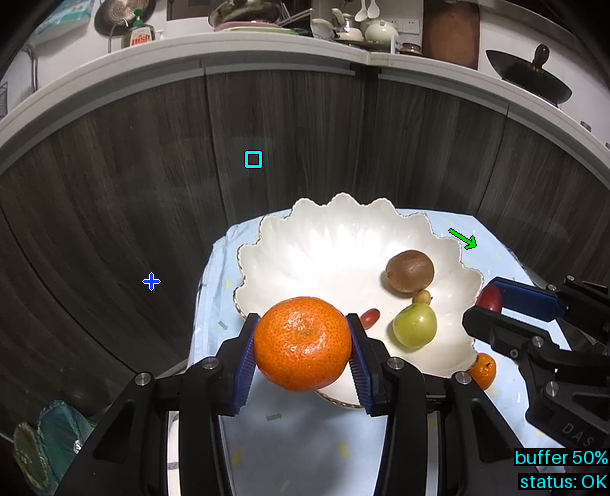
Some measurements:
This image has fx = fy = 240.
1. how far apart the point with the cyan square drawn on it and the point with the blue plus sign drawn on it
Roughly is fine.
Roughly 0.32 m.
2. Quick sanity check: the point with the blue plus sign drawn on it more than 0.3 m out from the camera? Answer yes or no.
Yes
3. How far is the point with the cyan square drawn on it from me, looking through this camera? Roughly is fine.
Roughly 0.43 m from the viewpoint.
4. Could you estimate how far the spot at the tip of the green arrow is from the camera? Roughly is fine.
Roughly 0.37 m.
